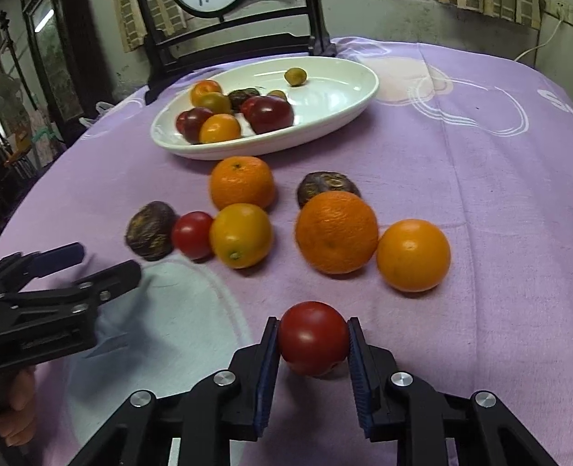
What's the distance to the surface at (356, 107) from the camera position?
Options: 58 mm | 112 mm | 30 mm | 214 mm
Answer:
214 mm
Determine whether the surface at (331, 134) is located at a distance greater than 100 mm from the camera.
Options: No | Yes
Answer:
Yes
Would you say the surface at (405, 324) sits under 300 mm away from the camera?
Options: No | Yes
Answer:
Yes
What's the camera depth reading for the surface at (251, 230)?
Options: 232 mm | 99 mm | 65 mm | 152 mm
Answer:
152 mm
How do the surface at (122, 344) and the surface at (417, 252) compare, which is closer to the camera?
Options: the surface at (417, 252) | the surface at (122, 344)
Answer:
the surface at (417, 252)
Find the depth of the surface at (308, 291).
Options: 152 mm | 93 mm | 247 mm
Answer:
152 mm
